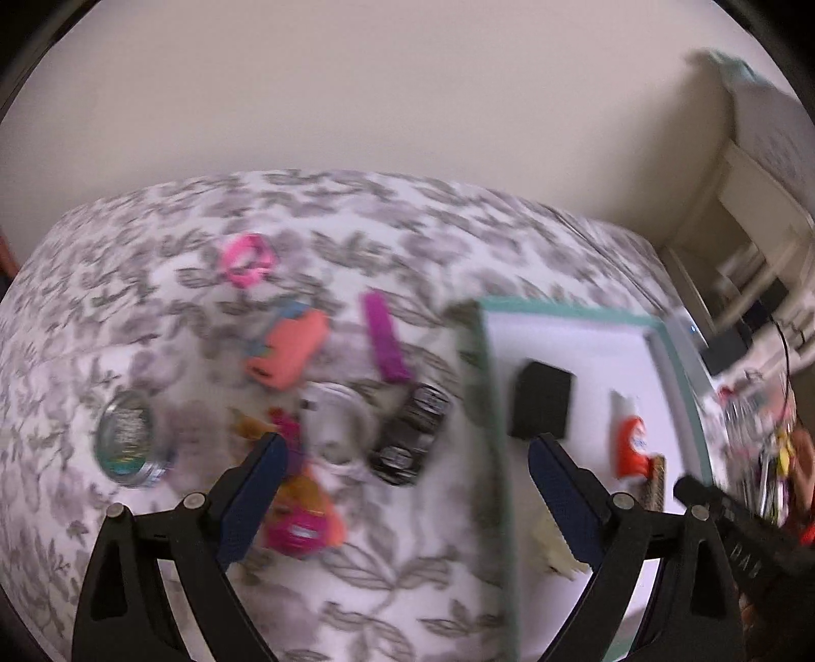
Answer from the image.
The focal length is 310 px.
* **the black toy car real width:** 29mm
* **the floral bedspread at pixel (426,575) ↔ the black toy car at pixel (408,435) distance:** 94mm
